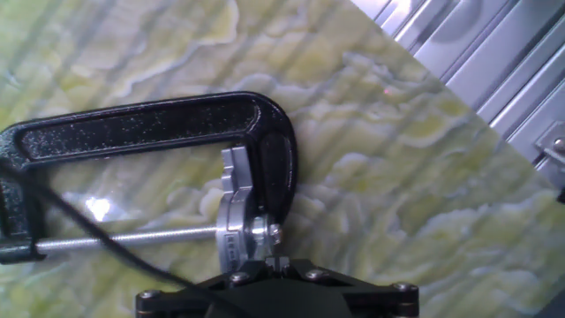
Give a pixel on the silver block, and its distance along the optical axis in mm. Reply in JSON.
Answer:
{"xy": [236, 208], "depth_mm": 321}

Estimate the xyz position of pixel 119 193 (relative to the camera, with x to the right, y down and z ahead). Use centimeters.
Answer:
(-16.3, 3.7, 39.3)

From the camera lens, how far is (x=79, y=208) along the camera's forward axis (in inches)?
15.68

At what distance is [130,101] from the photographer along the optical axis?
37.6 cm

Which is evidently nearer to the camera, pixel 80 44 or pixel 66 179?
pixel 80 44

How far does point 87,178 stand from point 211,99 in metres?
0.149

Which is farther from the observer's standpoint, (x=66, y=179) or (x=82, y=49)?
(x=66, y=179)

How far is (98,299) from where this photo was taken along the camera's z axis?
1.364ft

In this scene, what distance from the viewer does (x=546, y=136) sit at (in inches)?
14.52

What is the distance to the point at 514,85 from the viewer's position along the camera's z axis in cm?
36.2

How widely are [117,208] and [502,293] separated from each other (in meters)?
0.391

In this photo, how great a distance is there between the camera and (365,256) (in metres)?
0.396

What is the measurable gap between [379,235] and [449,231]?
6.8 cm

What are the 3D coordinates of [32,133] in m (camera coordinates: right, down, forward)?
(-0.237, -0.020, 0.375)

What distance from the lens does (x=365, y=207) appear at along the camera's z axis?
38.6 cm

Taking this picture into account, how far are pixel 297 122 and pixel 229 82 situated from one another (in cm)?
7.3

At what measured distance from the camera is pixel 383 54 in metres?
0.360
